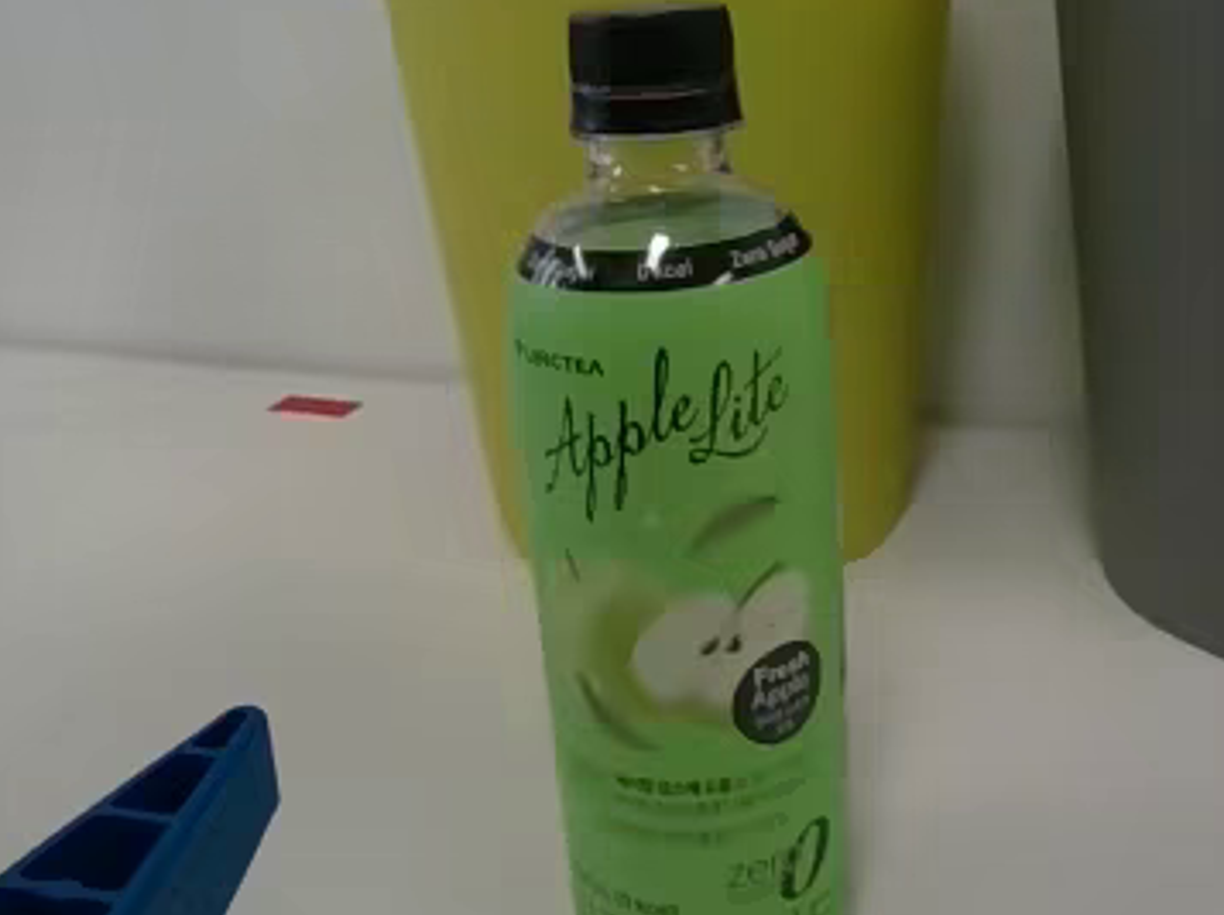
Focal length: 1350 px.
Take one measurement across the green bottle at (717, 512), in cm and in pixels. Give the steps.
Physical span: about 5.8 cm
Endpoints: (531, 522), (835, 506)
Span in the image = sqrt((835 - 531)^2 + (522 - 506)^2) = 304 px
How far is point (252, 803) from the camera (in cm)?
14.3
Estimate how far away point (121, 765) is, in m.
0.380
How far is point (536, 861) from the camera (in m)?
0.333
